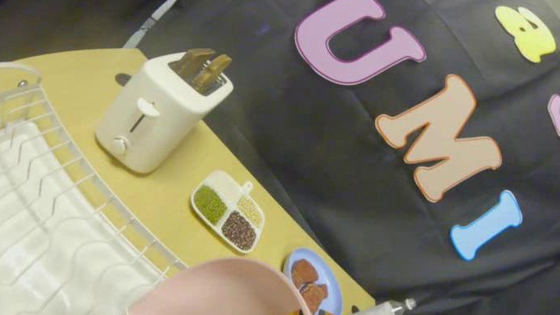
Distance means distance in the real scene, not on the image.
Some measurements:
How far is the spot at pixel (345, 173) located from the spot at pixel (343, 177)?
0.6 inches
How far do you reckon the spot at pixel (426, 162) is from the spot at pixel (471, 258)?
18.8 inches
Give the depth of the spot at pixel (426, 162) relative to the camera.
28.2 inches
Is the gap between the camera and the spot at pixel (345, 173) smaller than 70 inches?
yes
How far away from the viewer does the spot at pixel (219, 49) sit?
29.3 inches
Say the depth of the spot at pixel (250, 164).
32.4 inches
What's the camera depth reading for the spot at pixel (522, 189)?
25.6 inches
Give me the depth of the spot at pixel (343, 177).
30.6 inches
